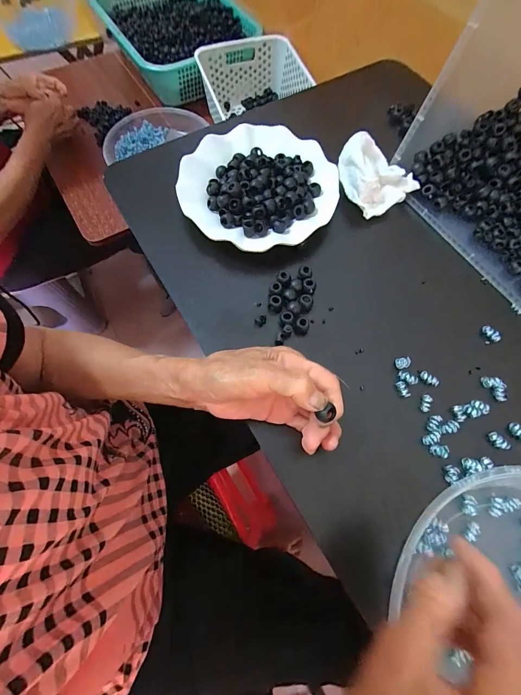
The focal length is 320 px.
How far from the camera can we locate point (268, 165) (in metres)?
0.374

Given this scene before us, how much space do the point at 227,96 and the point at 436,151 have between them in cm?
61.5

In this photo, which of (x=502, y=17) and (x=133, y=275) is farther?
(x=133, y=275)

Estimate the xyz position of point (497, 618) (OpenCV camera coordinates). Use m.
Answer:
(0.109, 0.124, 0.148)

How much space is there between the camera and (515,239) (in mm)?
355

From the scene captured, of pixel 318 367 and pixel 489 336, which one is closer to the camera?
pixel 318 367

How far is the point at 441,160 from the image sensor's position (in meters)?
0.371

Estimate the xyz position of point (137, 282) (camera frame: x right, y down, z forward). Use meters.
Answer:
(-0.485, -0.257, 1.268)

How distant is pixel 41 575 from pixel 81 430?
0.340 ft

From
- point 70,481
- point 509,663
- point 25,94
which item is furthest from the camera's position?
point 25,94

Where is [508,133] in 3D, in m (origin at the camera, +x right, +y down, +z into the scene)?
(0.280, -0.242, 0.365)

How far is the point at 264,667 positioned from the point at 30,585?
35.9cm

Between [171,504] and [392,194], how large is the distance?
1.690 feet

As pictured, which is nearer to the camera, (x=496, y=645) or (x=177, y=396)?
(x=496, y=645)

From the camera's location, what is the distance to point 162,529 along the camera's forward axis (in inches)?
14.17

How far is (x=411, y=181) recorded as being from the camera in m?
0.374

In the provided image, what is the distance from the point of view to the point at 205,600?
1.437 ft

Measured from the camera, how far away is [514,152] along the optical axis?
1.198ft

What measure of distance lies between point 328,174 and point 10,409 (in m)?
0.384

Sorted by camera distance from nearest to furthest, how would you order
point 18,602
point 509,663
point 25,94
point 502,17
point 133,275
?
point 509,663 → point 18,602 → point 502,17 → point 25,94 → point 133,275

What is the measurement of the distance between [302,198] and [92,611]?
411 millimetres

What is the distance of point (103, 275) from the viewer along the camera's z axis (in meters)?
1.251

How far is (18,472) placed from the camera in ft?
0.654
